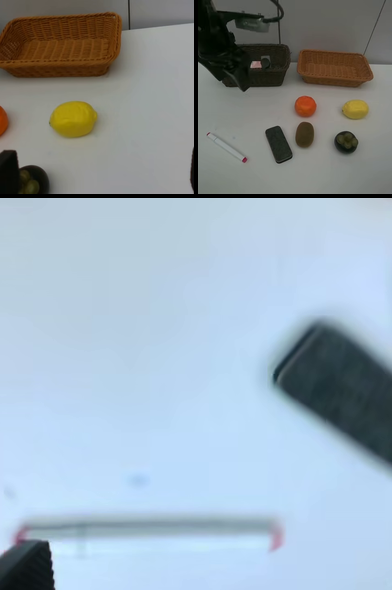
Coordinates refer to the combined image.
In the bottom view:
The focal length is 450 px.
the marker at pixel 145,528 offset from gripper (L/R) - Left: 0.04 m
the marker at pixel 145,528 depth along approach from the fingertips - 0.16 m
